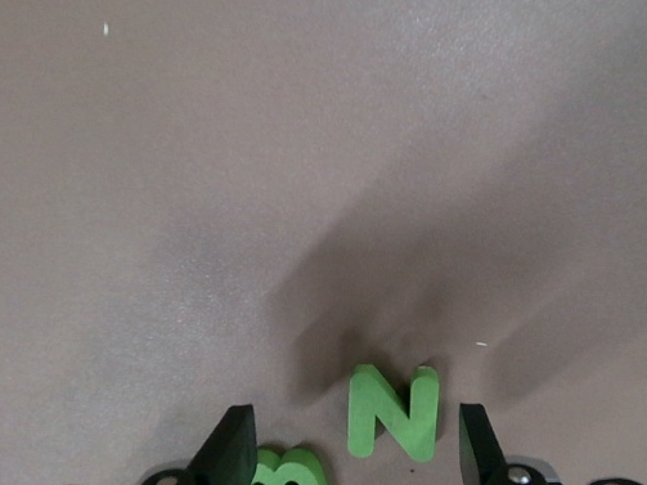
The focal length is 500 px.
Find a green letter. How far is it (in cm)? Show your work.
Location: (373, 400)
Opposite edges: (349, 409), (436, 415)
Apparent size = √((436 - 349)² + (415 - 409)²) = 87 px
Physical size ≈ 2.9 cm
Distance = focal length · physical size / apparent size = 500 · 2.9 / 87 = 16.7 cm
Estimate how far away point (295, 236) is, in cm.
16.3
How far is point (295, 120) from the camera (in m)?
0.15
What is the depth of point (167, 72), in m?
0.15
